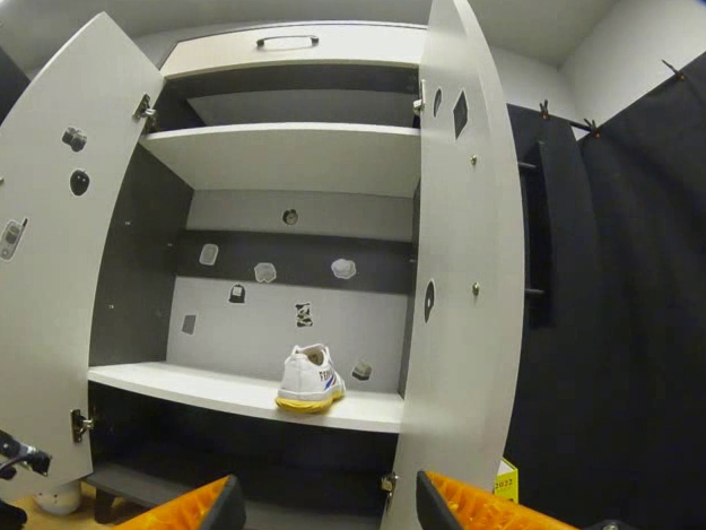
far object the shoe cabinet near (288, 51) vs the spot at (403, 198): the spot at (403, 198)
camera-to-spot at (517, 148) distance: 0.963 m
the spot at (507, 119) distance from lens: 0.210 m
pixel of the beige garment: not in this picture
